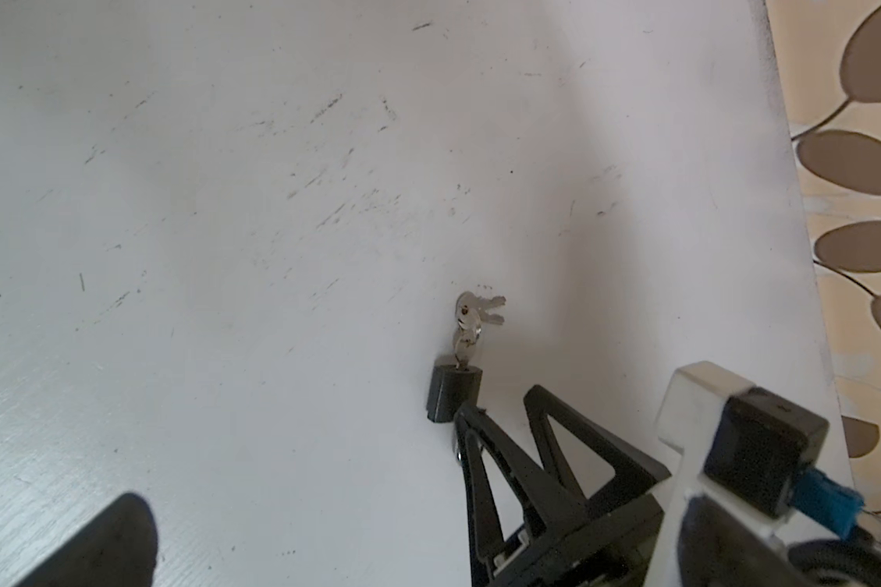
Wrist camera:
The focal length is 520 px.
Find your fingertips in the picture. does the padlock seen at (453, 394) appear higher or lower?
In the picture, the padlock seen at (453, 394) appears higher than the fingertips.
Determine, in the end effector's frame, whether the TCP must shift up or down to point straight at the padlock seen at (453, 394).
Move the gripper down.
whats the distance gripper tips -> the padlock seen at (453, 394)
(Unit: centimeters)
Around 20.7 cm, I'd say.
